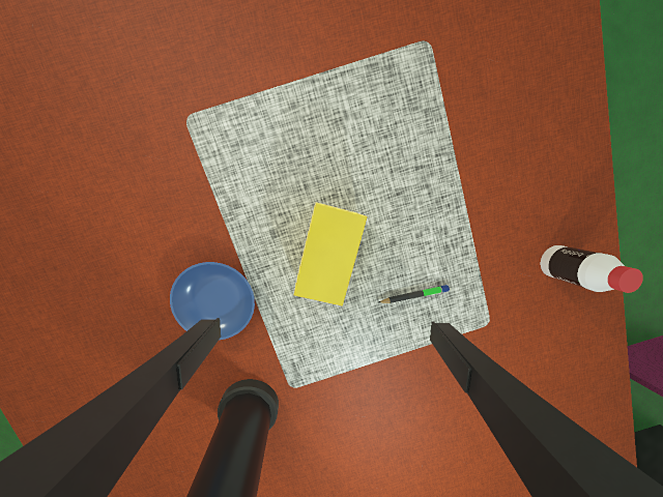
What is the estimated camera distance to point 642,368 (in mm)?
1383

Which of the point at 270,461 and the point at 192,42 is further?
the point at 270,461

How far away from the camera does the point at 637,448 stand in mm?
1566

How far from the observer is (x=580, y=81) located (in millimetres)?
380

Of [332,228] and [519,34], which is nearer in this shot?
[332,228]

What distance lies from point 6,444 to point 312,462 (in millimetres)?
1971

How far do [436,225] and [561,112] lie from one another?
0.23 meters

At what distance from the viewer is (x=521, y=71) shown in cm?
37.3

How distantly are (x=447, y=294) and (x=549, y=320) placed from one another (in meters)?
0.18

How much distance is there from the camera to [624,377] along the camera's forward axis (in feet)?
1.56

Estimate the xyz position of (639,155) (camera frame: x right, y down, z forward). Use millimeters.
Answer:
(1506, -453, 1345)

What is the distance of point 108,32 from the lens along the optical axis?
333mm

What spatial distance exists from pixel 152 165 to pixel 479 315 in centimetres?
52.0

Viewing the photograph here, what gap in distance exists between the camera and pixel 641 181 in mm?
1370

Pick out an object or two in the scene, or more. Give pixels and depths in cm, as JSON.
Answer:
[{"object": "block", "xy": [329, 254], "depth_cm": 32.4}, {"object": "bottle", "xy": [589, 269], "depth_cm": 35.2}, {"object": "bowl", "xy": [212, 297], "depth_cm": 39.6}, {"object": "pencil", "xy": [415, 294], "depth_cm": 41.0}]

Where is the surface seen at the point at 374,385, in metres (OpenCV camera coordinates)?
(0.069, 0.222, 0.445)

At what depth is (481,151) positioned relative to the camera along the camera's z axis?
38.9 centimetres

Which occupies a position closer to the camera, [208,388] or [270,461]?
[208,388]
